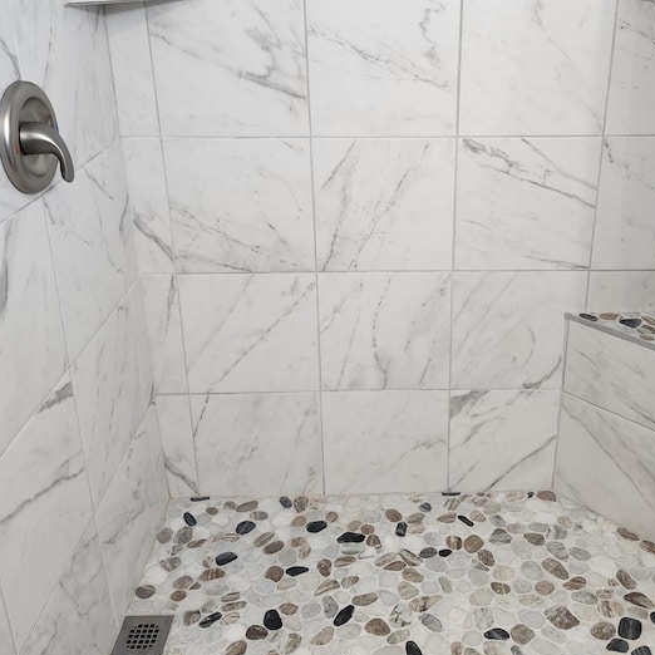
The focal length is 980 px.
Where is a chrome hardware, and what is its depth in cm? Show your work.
Position in the image: (30, 138)
Edges: (15, 80), (43, 190)
Size in the image = sqrt((43 - 15)^2 + (190 - 80)^2) = 114 px
Real size ≈ 16.5 cm
Depth = focal length * real size / size in the image = 980 * 16.5 / 114 = 141.8 cm
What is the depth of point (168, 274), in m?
1.99
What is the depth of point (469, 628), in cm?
181.8
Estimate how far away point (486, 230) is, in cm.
197.7
